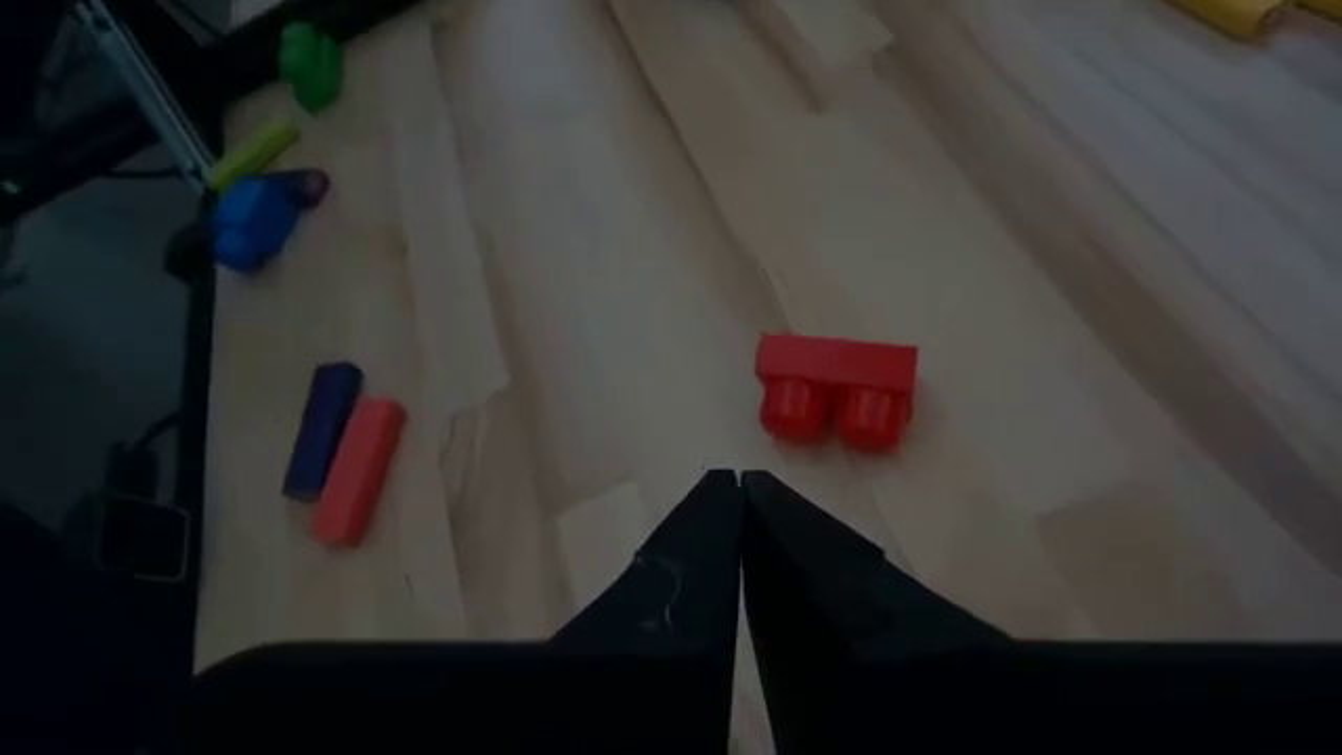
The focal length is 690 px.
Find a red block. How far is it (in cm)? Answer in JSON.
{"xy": [347, 504], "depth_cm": 33.8}
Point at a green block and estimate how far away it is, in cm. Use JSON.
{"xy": [309, 51], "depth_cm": 52.3}
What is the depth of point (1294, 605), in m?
0.222
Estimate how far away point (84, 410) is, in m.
0.452
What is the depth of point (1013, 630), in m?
0.242
